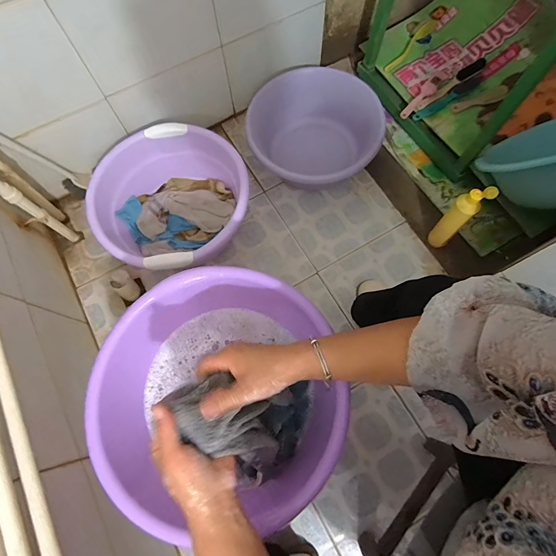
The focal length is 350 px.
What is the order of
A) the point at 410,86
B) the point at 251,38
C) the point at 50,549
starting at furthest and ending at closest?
the point at 410,86 → the point at 251,38 → the point at 50,549

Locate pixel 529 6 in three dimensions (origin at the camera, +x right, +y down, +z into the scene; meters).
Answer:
(0.730, -0.788, 0.994)

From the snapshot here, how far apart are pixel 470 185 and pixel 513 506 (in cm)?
87.8

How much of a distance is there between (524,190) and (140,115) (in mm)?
1116

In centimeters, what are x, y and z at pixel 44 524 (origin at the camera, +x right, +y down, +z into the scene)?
(-29.6, 31.2, 44.5)

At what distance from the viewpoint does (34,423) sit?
601mm

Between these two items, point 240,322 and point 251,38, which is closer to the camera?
point 240,322

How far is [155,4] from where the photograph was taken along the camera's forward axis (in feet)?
2.474

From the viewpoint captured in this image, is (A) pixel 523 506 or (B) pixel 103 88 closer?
(A) pixel 523 506

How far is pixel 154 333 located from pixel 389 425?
57.3 centimetres

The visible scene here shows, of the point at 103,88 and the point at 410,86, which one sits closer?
the point at 103,88

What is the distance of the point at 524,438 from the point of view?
273 mm

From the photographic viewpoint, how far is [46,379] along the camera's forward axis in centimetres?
65.1

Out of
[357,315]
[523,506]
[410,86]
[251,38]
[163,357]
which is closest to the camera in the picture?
[523,506]

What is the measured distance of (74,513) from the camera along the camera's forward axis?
1.844ft

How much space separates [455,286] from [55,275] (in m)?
0.944

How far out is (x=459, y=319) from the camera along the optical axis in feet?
1.142

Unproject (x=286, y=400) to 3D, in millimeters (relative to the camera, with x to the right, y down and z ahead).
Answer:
(13, 182, 522)

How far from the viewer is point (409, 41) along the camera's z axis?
105.9 centimetres

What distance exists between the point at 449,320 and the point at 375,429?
0.564m

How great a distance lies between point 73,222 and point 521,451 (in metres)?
1.132

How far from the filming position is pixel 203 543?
1.077 feet

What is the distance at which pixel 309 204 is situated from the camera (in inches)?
39.51
